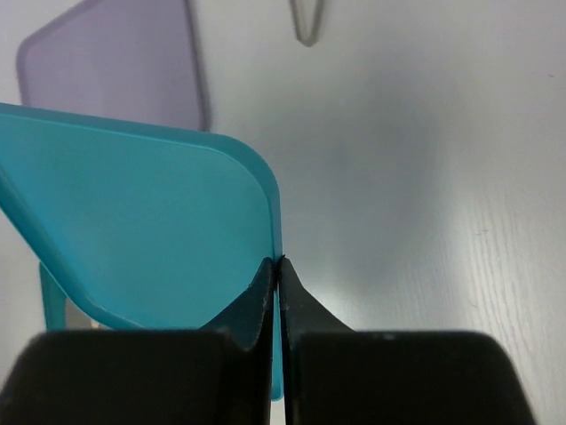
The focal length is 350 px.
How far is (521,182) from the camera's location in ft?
0.822

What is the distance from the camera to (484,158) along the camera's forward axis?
260 millimetres

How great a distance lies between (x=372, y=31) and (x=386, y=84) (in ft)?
0.153

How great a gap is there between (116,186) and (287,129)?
188 millimetres

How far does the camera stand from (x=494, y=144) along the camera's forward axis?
0.841 ft

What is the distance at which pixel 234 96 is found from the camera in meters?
0.350

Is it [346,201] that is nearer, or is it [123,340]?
[123,340]

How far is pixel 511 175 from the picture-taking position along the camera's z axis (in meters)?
0.253

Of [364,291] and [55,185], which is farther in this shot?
[364,291]

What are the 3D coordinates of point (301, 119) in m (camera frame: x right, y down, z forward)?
(0.017, -0.086, 0.321)

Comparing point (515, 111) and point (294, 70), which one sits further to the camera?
point (294, 70)

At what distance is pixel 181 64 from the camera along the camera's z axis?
1.230ft

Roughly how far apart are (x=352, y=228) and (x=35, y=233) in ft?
0.789

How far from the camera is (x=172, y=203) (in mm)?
166

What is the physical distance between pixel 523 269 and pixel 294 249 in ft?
0.603

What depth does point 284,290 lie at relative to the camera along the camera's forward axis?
10.3cm

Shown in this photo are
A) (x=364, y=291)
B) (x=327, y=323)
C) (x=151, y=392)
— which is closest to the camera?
(x=151, y=392)

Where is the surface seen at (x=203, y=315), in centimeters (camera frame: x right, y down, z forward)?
(-4.9, 6.4, 21.6)

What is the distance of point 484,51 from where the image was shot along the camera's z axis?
255mm

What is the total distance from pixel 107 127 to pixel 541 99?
0.278 meters

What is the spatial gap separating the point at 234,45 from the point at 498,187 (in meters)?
0.271

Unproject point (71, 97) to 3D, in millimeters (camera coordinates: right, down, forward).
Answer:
(-283, -154, 459)

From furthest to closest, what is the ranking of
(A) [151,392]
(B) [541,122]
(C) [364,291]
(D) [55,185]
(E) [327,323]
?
(C) [364,291], (B) [541,122], (D) [55,185], (E) [327,323], (A) [151,392]
